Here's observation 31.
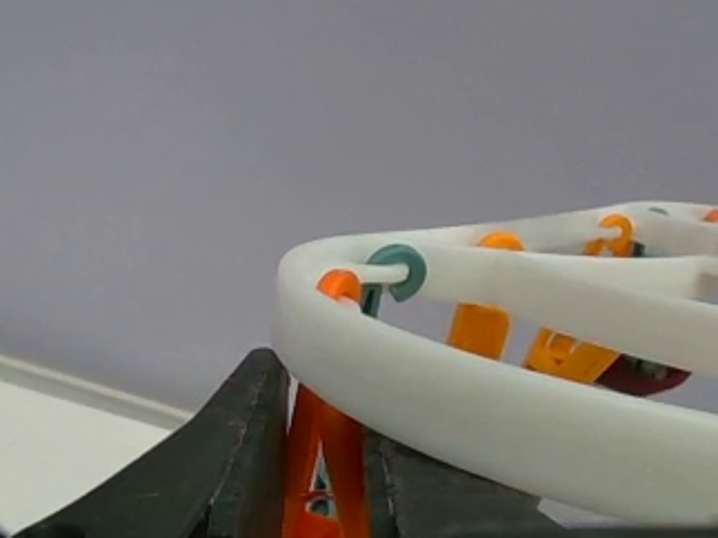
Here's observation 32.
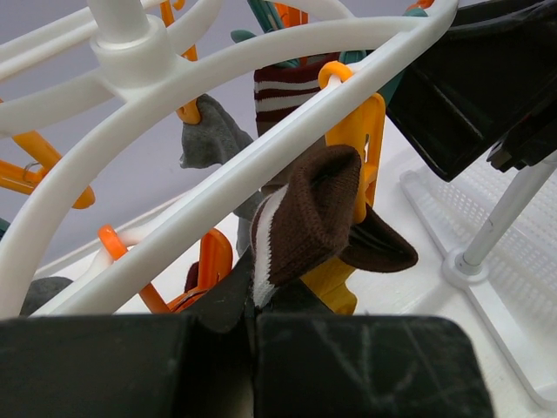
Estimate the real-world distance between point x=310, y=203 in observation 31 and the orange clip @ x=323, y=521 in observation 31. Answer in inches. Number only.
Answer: 18.0
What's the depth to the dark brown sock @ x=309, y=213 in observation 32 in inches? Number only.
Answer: 3.2
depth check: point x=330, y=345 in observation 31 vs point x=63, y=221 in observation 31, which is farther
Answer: point x=63, y=221 in observation 31
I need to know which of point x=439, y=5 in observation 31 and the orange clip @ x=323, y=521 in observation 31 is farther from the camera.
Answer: point x=439, y=5 in observation 31
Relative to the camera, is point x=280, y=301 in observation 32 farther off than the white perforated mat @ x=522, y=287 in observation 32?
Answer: no
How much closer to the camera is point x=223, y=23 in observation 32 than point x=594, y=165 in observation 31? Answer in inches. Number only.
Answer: 3.3
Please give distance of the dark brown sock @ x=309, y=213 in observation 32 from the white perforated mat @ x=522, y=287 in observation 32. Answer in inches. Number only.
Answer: 21.0
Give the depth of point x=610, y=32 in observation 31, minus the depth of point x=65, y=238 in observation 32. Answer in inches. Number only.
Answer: -3.2
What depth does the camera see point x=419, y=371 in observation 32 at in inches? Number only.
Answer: 1.2
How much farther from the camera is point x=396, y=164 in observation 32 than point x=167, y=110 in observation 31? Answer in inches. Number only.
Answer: 3.5
